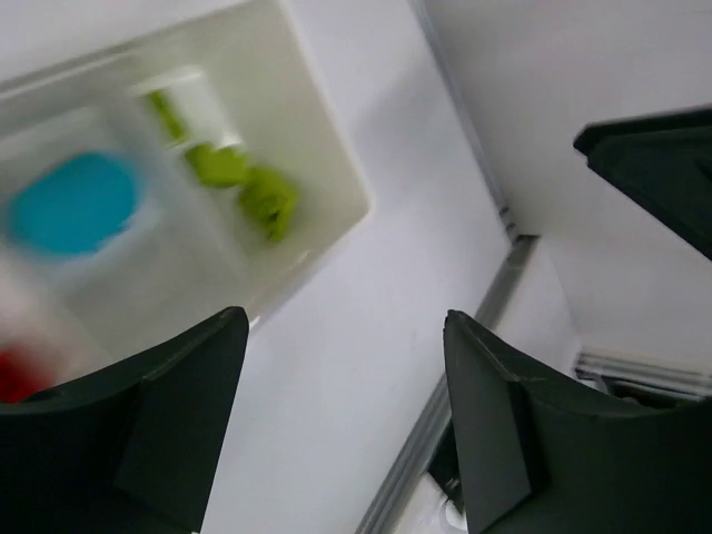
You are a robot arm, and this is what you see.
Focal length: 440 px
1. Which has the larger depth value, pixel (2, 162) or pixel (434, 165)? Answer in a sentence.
It would be pixel (434, 165).
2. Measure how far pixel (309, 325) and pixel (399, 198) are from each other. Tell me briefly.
Close to 0.162 m.
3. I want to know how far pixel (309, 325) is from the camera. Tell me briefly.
0.371 m.
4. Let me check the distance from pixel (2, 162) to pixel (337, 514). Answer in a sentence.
The distance is about 0.372 m.
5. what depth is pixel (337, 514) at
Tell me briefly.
Close to 0.402 m.
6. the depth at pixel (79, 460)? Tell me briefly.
Roughly 0.064 m.
